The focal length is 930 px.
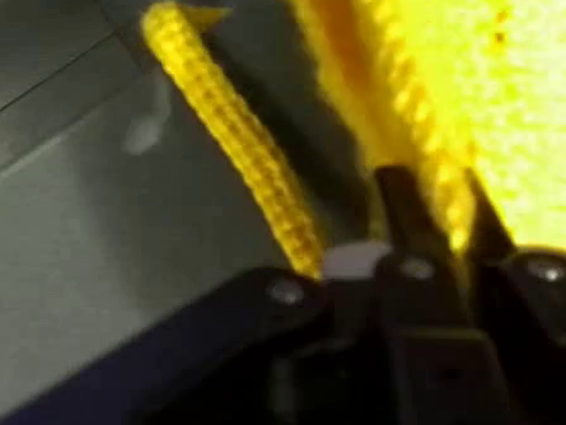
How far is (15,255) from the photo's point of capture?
0.276m

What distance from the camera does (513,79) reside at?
169 millimetres

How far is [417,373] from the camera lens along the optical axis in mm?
99

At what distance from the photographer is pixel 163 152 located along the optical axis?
27.2 cm

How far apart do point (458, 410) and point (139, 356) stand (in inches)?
1.42

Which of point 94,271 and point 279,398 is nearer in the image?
point 279,398

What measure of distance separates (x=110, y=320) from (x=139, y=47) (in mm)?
973

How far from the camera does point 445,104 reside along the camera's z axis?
0.524 ft

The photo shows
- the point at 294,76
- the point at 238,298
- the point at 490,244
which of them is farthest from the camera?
the point at 294,76

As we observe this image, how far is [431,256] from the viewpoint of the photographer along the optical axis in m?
0.133

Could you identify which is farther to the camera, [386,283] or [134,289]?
[134,289]

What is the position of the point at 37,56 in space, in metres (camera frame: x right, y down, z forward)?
(-0.323, -0.205, 1.208)

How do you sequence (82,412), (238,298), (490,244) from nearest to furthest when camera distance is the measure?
(82,412) < (238,298) < (490,244)

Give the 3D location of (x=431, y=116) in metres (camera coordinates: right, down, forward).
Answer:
(0.025, -0.016, 0.157)

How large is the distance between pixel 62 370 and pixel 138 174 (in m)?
0.062

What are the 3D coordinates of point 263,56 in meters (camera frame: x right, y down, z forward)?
(-0.006, -0.044, 0.263)

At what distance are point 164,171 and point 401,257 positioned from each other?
15.0 cm

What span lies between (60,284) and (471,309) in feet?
0.554

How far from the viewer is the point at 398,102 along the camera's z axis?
0.163 m

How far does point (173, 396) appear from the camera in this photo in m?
0.100

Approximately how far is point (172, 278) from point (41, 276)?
39mm

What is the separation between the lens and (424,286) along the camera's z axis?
0.124 m
